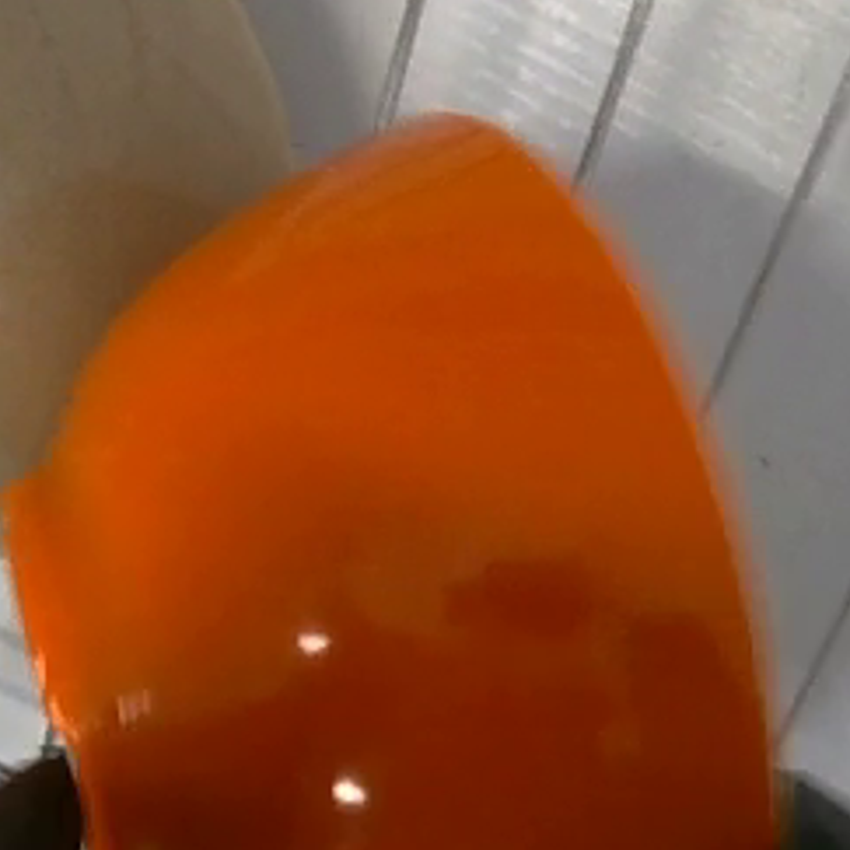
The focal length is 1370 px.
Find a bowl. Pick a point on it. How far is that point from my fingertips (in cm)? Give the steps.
Where the fingertips would meet: pixel (412, 791), depth ≈ 14.9 cm
Bowl: pixel (376, 557), depth ≈ 12.3 cm
Forward = object depth − fingertip depth = 12.3 − 14.9 = -2.6 cm
Right of the fingertips ≈ -0.2 cm
Down from the fingertips ≈ -2.4 cm
Straight-line distance = √(forward² + right² + down²) = √((-2.6)² + (-0.2)² + (-2.4)²) = 3.5 cm
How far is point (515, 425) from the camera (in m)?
0.125
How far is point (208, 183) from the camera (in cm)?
17.8
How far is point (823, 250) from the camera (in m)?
0.207
